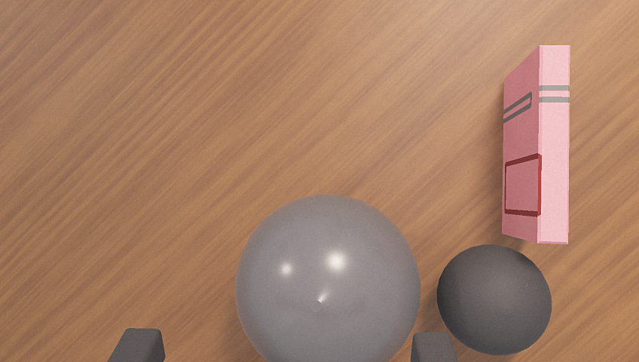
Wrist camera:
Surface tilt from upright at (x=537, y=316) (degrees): 55
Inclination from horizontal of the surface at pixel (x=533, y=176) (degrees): 90
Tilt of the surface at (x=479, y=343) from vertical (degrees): 40
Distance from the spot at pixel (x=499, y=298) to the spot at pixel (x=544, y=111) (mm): 64
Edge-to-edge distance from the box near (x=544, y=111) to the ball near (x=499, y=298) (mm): 5
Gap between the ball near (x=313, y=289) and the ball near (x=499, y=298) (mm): 10
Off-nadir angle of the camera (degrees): 7
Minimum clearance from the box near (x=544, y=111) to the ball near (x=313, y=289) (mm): 39
